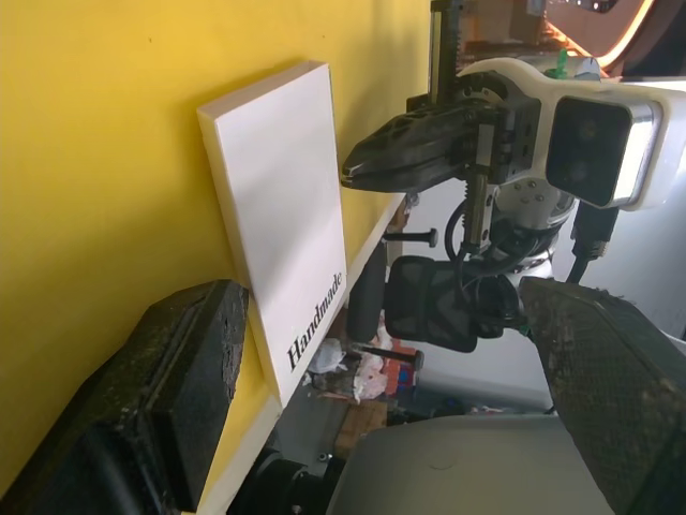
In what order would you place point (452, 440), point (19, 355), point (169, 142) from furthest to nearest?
point (452, 440) > point (169, 142) > point (19, 355)

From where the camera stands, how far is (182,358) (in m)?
0.066

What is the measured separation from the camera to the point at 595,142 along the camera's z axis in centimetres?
16.6

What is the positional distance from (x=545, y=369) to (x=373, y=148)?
10.5cm

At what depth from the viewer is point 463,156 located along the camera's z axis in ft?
0.622

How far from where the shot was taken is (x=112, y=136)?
2.75 inches

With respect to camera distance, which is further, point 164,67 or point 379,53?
point 379,53

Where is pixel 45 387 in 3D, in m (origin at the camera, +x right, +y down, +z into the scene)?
(-0.046, 0.019, 0.065)

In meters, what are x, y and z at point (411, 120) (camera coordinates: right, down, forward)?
(0.028, -0.060, 0.179)

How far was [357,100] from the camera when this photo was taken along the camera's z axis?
0.640ft

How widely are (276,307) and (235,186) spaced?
0.129 ft

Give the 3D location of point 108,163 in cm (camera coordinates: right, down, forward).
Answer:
(-3.9, -1.7, 7.0)

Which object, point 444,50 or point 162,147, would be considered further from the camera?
point 444,50

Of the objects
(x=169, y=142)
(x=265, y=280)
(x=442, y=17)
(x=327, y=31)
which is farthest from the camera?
(x=442, y=17)

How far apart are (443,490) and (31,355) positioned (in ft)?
0.767

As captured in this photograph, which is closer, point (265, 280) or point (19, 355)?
point (19, 355)

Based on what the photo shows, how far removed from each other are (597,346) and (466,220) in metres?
0.148

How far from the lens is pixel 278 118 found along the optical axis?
10.1 cm

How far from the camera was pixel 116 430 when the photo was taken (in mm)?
57

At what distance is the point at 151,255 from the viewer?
0.081m

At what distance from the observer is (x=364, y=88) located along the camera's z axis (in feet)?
0.669

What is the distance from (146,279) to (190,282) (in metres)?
0.012

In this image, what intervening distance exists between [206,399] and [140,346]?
0.014m
